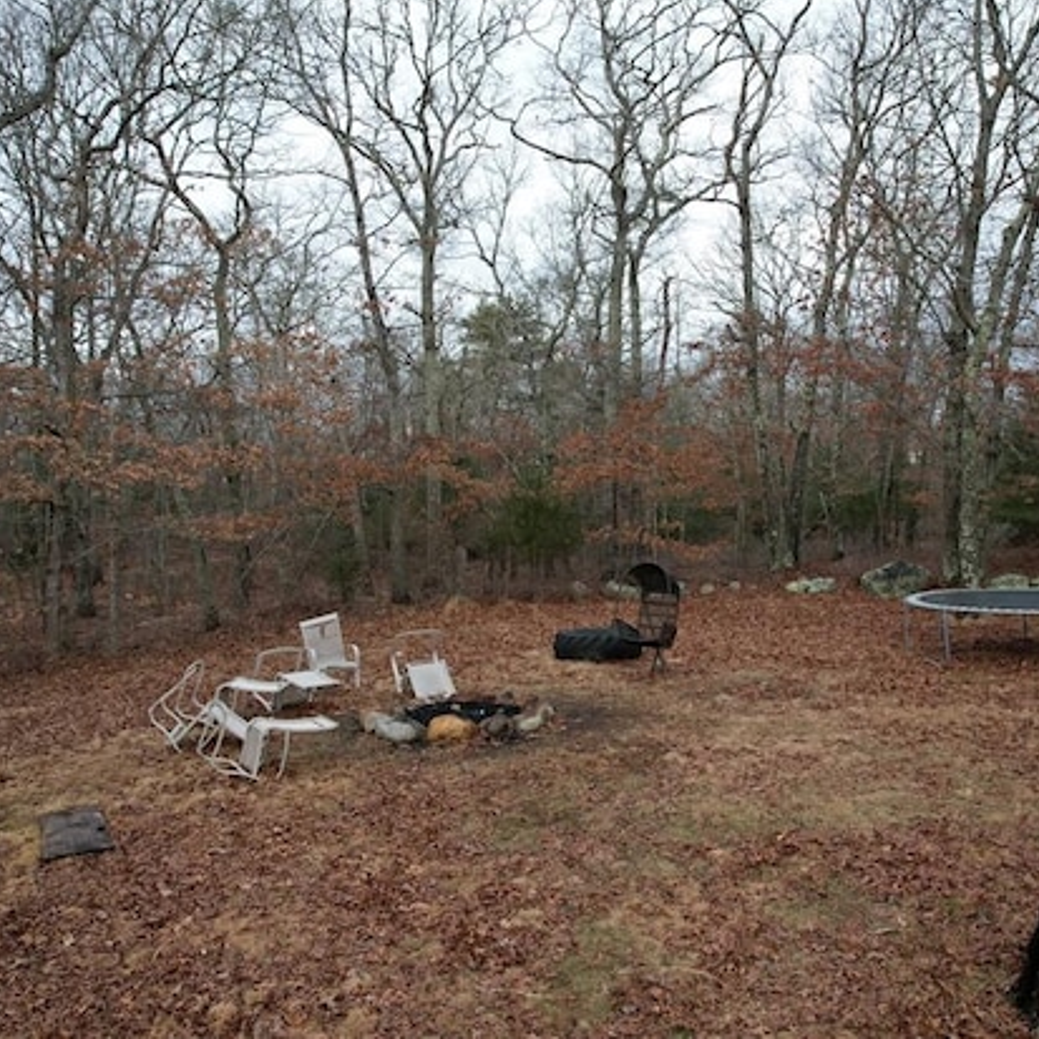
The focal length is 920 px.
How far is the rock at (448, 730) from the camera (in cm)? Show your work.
Edge pixels: (425, 730), (477, 730)
Physical span ≈ 35.1 cm
Span in the image = 477 − 425 = 52 px
Depth = focal length × physical span ÷ span in the image = 920 × 35.1 ÷ 52 = 621.0 cm
